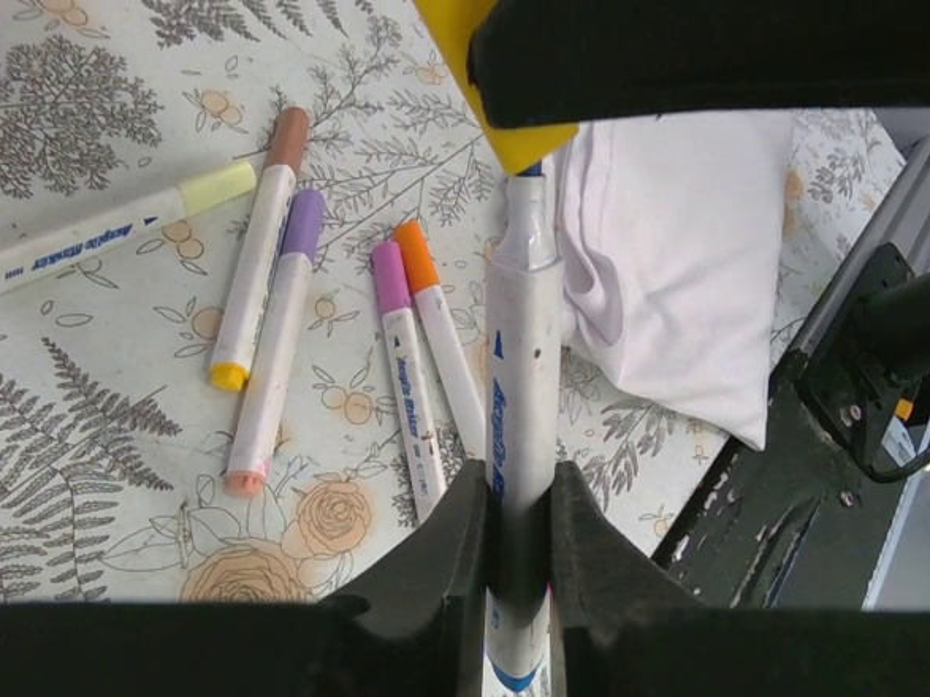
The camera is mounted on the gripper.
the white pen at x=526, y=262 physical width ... 1.1 cm.
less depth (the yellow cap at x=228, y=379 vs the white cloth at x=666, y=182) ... The yellow cap.
